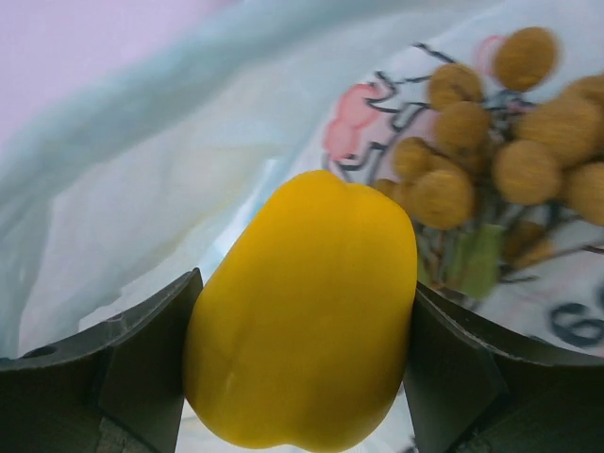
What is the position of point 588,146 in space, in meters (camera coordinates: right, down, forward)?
(0.108, -0.030, 0.137)

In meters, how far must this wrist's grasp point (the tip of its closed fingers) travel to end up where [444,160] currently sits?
0.10

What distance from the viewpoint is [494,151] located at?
0.17 metres

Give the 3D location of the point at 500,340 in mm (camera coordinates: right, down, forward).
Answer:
(48, 27, 88)

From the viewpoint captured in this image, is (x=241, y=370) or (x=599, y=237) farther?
(x=599, y=237)

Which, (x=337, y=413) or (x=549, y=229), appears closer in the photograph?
(x=337, y=413)

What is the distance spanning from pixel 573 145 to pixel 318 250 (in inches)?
4.32

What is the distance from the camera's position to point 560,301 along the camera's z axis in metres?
0.18

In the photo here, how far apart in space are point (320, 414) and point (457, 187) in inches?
4.67

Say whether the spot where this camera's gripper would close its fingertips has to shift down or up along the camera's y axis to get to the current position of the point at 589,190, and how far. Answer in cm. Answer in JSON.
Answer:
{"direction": "up", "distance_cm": 3.5}

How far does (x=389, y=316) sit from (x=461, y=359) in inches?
1.27

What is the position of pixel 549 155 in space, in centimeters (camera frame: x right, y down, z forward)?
(9.7, -2.8, 14.2)

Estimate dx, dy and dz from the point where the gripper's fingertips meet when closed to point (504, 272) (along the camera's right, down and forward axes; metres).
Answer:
(0.111, 0.003, 0.048)

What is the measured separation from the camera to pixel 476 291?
0.20 meters

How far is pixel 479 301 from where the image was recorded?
0.20m

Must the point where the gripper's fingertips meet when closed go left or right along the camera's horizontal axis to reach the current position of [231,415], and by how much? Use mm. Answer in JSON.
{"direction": "left", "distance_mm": 17}

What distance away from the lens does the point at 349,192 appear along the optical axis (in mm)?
118

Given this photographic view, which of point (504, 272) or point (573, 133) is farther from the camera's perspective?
point (504, 272)

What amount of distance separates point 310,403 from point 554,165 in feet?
0.42

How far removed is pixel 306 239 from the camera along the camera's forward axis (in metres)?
0.11

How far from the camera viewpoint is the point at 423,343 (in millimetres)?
77

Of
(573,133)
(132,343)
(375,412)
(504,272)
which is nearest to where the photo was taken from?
(132,343)

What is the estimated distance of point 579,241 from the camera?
175 millimetres

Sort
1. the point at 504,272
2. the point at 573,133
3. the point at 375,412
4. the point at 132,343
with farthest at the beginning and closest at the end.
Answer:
the point at 504,272 > the point at 573,133 > the point at 375,412 > the point at 132,343

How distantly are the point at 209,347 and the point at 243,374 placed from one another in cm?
1.6

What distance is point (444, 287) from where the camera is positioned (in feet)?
0.66
